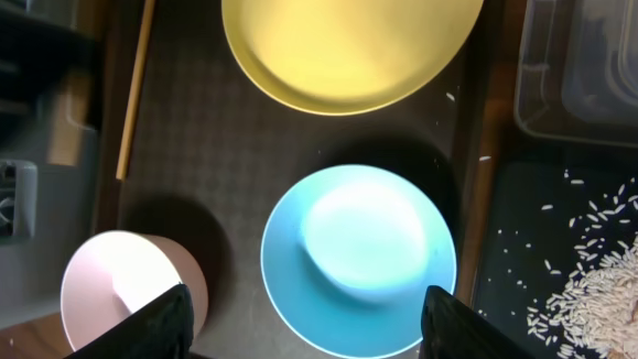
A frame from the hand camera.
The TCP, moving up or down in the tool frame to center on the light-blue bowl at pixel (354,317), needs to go 12.0 cm down.
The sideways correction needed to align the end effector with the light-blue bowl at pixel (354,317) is 3.6 cm right.
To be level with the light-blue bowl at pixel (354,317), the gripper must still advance 12.1 cm.
